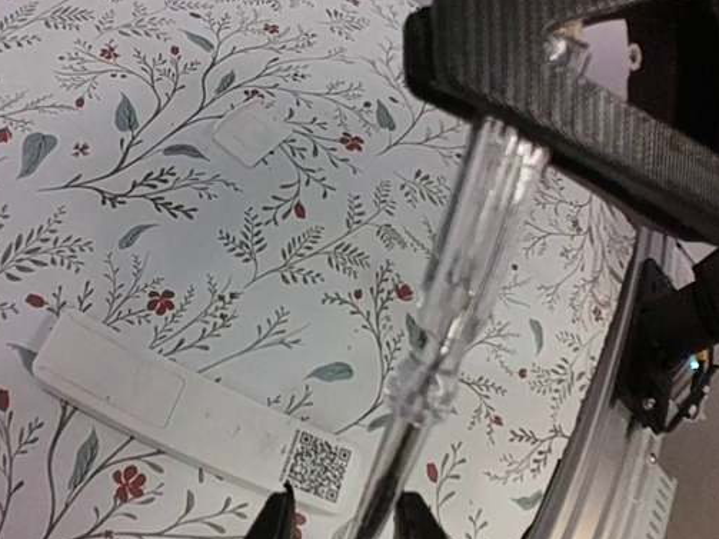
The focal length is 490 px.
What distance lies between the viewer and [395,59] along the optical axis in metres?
0.419

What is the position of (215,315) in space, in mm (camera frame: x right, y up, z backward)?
(-71, -23, -234)

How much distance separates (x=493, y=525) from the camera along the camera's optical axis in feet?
0.819

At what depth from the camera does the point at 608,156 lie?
6.5cm

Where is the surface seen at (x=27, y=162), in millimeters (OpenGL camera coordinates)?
(-179, 58, -218)

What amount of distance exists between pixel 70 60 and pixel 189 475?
261 mm

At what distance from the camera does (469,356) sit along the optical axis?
0.975ft

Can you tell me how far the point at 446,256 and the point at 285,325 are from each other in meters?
0.185

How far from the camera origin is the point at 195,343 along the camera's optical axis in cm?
22.3

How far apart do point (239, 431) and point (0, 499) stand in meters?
0.111

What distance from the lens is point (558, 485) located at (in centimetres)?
28.5

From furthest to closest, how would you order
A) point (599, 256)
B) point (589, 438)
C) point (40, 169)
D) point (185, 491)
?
point (599, 256)
point (589, 438)
point (40, 169)
point (185, 491)

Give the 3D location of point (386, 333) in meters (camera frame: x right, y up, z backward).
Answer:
(0.016, -0.037, -0.277)

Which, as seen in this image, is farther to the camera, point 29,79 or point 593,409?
point 593,409

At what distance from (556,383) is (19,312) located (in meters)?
0.334

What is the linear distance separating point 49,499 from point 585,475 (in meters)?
0.323

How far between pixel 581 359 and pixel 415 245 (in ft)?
0.536

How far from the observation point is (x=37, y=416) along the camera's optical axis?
0.172 meters

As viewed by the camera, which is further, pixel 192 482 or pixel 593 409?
pixel 593 409

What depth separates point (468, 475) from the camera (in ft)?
0.847

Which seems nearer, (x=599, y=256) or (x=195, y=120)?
(x=195, y=120)

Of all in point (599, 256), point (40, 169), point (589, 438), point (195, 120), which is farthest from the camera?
point (599, 256)

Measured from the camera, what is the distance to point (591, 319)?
1.240 feet
